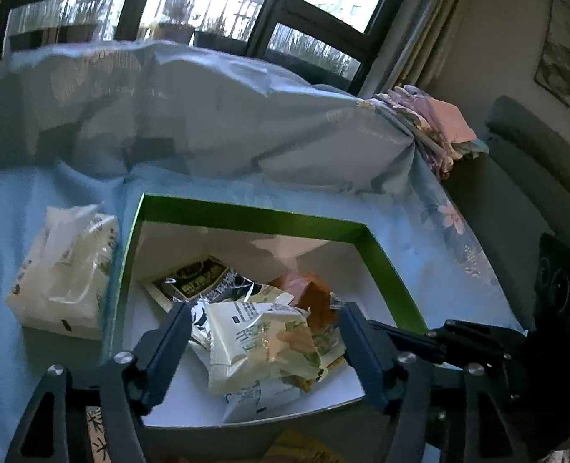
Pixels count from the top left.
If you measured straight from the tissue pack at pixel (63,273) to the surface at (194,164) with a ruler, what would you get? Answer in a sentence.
The 3D distance between the tissue pack at pixel (63,273) and the surface at (194,164) comes to 30.1 centimeters.

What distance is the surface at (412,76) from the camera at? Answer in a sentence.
As far as I can tell, the surface at (412,76) is 103.3 centimeters from the camera.

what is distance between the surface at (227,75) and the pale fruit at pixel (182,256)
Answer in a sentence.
There isn't a pale fruit in this view.

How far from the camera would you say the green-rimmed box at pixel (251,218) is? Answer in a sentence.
The camera's distance to the green-rimmed box at pixel (251,218) comes out to 26.9 centimeters.

